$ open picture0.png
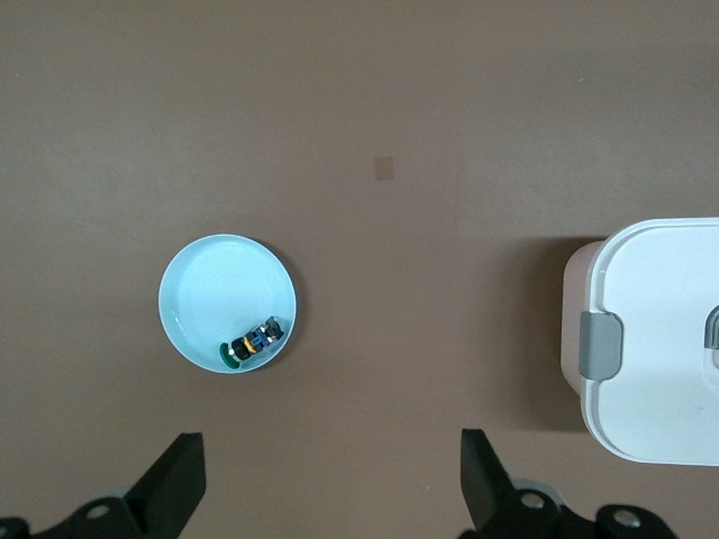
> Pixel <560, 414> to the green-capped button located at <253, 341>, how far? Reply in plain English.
Close to 40.9 centimetres.
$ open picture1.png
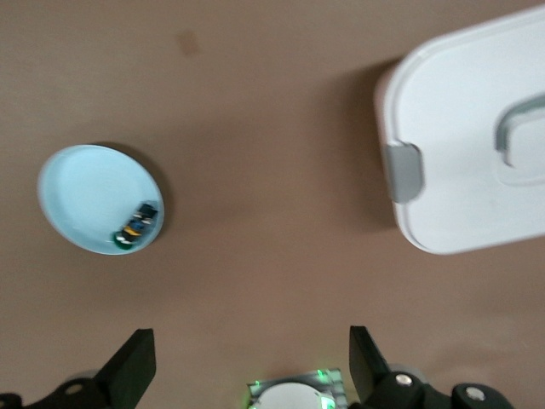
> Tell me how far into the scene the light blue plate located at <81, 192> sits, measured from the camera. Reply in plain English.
51.6 centimetres, roughly.
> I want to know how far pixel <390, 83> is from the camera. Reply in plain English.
It's about 31.3 centimetres away.
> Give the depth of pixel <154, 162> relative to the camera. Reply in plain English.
The camera is 50.0 centimetres from pixel <154, 162>.
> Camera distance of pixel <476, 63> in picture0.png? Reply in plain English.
Its depth is about 53.8 centimetres.
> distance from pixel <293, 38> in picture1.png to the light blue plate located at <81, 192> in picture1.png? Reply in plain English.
I'd say 39.3 centimetres.
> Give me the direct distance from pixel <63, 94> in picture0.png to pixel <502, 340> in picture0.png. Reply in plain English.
Somewhere around 66.7 centimetres.
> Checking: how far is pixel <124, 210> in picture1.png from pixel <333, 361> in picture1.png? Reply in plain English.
Roughly 49.0 centimetres.
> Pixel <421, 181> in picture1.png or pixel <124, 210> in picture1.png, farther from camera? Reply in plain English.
Pixel <124, 210> in picture1.png lies farther out.
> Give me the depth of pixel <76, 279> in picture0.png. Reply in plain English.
Pixel <76, 279> in picture0.png sits about 59.6 centimetres away.
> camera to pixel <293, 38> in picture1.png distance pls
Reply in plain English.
I'd say 43.1 centimetres.
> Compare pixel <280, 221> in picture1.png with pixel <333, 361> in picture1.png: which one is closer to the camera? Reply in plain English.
That's pixel <280, 221> in picture1.png.
